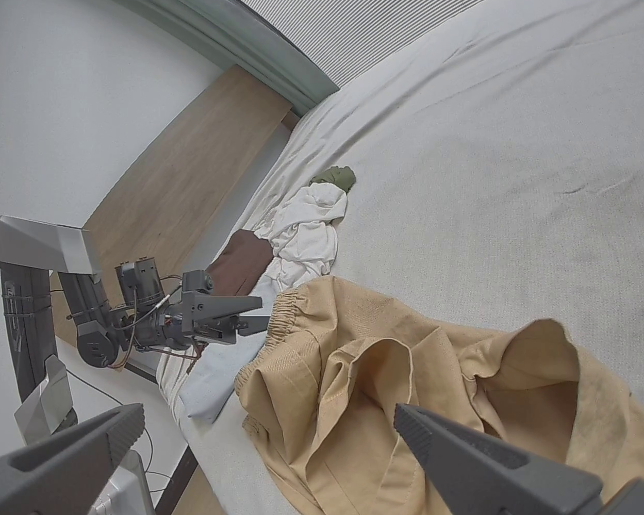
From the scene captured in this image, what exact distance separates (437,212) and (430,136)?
0.608ft

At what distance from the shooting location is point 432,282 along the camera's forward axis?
0.944 ft

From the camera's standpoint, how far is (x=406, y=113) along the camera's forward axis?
21.50 inches

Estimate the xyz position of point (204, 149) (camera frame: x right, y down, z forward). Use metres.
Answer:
(-0.486, -0.474, 1.031)

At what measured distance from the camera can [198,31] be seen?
1.015 m

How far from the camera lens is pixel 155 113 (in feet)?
3.184

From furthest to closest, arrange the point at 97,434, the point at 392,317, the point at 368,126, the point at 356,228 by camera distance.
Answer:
the point at 368,126 → the point at 356,228 → the point at 392,317 → the point at 97,434

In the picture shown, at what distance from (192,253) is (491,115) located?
1.006m

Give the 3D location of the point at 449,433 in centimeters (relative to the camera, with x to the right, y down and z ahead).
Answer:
(4.1, 5.1, 6.9)

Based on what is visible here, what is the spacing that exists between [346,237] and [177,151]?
2.948 feet

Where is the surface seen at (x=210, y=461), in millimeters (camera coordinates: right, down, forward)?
(-167, 330, 333)

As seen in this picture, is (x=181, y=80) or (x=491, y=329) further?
(x=181, y=80)

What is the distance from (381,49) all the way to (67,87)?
1.401 meters

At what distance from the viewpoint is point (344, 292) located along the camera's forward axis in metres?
0.326

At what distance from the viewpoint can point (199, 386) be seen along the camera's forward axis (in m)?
0.428

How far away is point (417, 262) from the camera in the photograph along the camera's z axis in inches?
12.53

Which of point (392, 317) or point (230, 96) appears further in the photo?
point (230, 96)

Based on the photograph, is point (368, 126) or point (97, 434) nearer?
point (97, 434)

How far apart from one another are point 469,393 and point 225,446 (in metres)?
0.361

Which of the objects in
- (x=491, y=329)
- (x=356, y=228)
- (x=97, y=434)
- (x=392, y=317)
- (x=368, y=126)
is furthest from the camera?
(x=368, y=126)

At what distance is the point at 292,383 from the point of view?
0.735ft

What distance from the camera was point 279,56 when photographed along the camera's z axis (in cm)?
110.4

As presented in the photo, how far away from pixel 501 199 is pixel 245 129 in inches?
46.45
